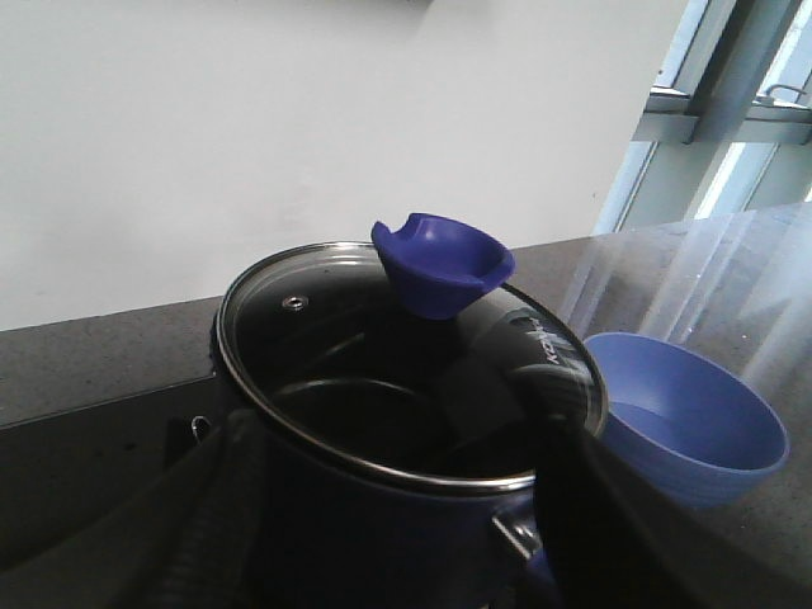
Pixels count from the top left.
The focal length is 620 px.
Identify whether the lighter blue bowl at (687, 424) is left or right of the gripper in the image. Right
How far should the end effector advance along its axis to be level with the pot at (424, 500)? 7 centimetres
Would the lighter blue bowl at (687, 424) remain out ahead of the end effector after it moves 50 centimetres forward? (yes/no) No
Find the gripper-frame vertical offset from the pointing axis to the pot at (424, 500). 7 centimetres down
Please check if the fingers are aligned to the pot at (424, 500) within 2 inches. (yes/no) No
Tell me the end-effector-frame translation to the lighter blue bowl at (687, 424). 23 centimetres right, 21 centimetres down, 32 centimetres forward
